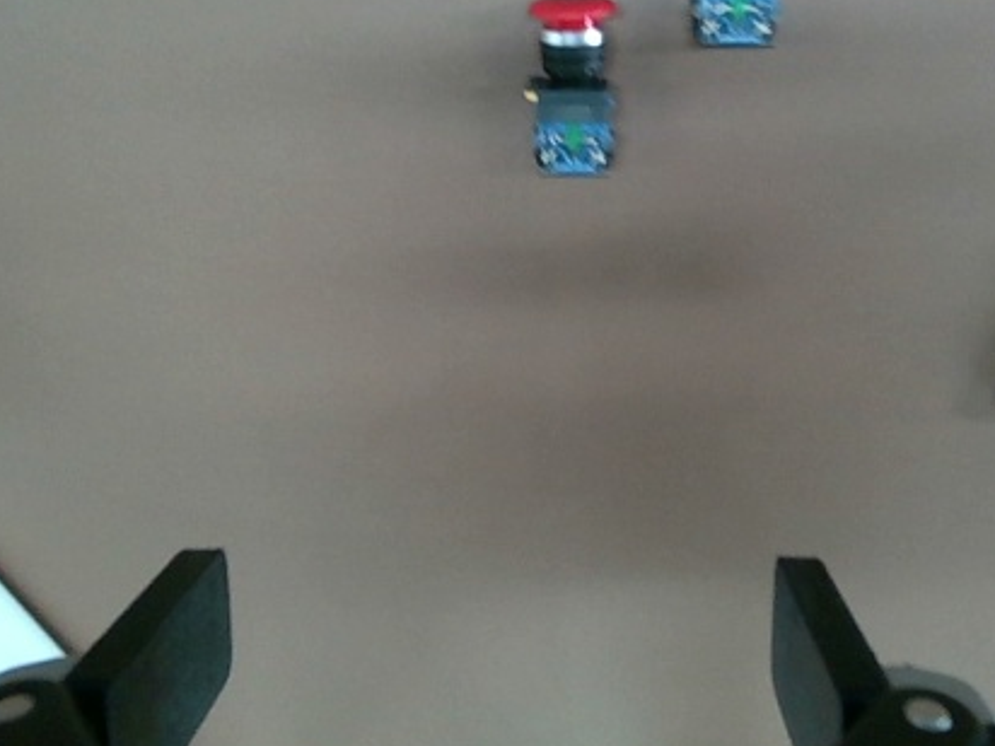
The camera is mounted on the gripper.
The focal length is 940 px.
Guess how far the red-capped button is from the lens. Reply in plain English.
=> Looks like 405 millimeters.
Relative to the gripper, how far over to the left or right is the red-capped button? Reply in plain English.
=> Maybe 9 millimeters right.
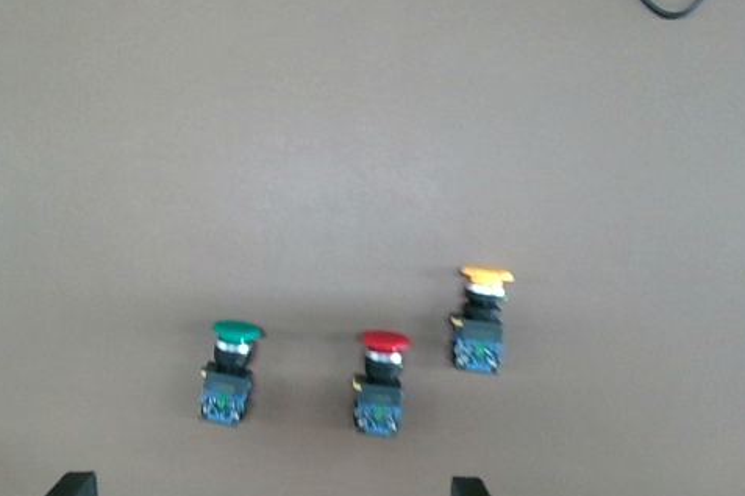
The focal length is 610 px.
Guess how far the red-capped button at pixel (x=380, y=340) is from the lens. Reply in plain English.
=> Looks like 472 millimeters.
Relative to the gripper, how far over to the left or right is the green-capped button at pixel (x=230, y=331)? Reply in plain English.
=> Maybe 56 millimeters left.
